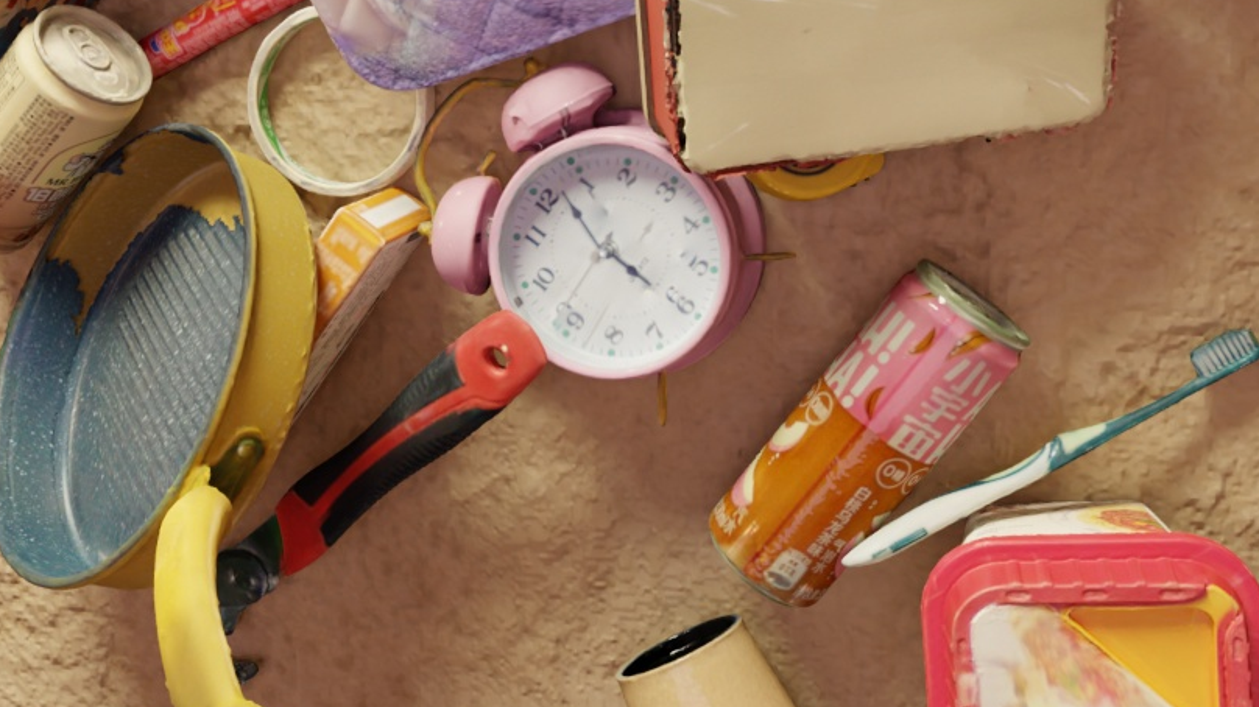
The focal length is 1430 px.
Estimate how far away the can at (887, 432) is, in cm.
58.8
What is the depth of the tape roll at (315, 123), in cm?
64.2
